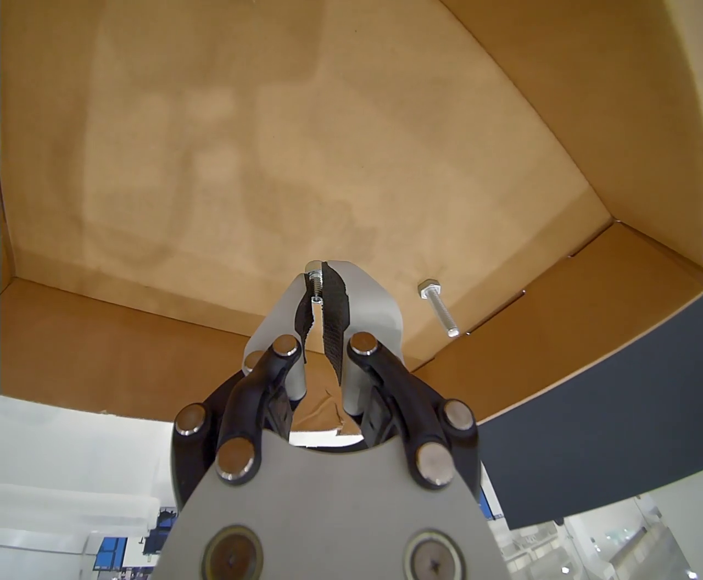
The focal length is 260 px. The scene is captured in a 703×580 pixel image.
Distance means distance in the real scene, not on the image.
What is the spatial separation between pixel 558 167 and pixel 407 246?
88 millimetres

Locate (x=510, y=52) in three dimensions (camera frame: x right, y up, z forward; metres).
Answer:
(0.061, 0.080, 0.084)

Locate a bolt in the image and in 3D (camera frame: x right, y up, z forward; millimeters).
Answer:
(313,271), at (-12, 5, 127)

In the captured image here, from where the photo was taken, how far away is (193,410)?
0.07 m

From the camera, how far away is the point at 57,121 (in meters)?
0.09

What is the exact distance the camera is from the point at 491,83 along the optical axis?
0.10 m

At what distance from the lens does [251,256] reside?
0.485ft

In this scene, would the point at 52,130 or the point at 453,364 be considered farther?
the point at 453,364

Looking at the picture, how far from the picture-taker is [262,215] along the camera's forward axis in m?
0.13

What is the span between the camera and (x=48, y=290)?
5.56 inches

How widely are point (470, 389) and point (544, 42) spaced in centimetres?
21.3

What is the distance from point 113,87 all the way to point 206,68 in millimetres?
35

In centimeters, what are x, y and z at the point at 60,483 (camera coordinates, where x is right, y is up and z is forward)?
(-28.5, -20.8, 24.7)

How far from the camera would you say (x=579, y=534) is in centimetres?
383.0

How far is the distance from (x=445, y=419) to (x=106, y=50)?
157 millimetres

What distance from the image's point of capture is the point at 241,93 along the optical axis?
0.314ft

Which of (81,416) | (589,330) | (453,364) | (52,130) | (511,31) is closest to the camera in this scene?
(511,31)

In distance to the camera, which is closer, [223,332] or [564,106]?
[564,106]
